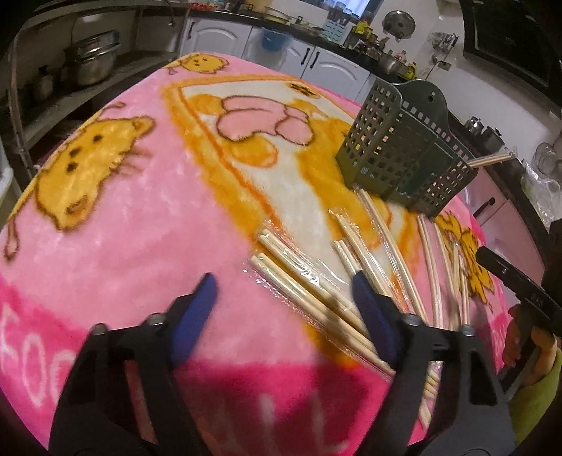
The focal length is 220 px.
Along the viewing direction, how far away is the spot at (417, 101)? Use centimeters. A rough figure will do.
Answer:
21 cm
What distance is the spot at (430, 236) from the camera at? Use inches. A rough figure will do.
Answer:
10 in
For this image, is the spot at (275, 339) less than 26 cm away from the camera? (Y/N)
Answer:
Y
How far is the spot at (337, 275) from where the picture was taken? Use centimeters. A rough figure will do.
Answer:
15 cm
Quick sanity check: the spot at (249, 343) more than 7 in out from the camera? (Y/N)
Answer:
N
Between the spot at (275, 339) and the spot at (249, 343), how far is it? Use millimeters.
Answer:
16 mm
